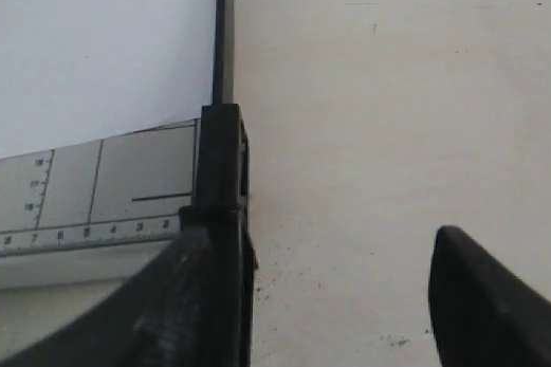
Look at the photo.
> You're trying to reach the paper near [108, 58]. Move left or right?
Left!
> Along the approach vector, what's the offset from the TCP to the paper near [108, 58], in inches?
5in more.
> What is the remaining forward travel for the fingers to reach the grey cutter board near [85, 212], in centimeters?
8cm in the pointing direction.
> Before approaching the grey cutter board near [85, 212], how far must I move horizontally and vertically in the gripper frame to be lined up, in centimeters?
It's 9cm to the left and 3cm down.
